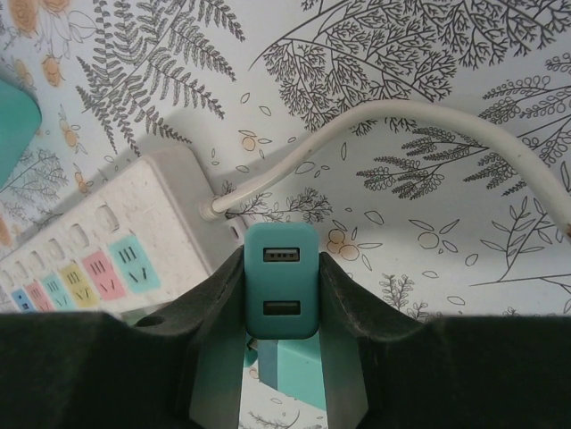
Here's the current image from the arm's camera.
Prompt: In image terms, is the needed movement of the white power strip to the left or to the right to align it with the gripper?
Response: Right.

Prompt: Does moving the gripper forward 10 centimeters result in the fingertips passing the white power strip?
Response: Yes.

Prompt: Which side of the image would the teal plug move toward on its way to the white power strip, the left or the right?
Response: Left.

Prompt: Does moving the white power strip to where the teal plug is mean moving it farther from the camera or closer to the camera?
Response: Closer.

